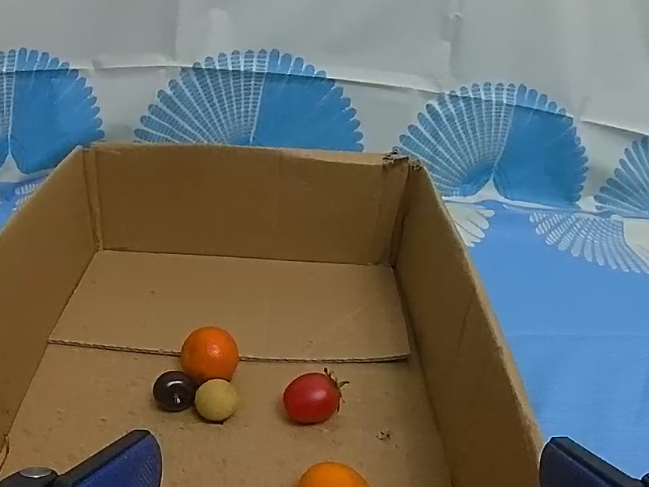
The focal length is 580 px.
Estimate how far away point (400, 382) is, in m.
0.393
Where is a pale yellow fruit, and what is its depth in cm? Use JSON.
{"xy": [215, 400], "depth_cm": 34.4}
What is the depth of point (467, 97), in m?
0.662
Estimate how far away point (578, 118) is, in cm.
68.3
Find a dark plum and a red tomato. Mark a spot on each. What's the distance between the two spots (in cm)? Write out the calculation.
Dark plum: pixel (173, 391), depth ~ 34.7 cm
Red tomato: pixel (310, 397), depth ~ 34.7 cm
Gap across the image ~ 8.6 cm
Depth gap = 34.7 - 34.7 = 0.0 cm
Total distance = sqrt(gap across the image**2 + depth gap**2) = sqrt(8.6**2 + 0.0**2) = 8.6 cm
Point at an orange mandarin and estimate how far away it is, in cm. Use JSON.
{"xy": [209, 354], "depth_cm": 36.0}
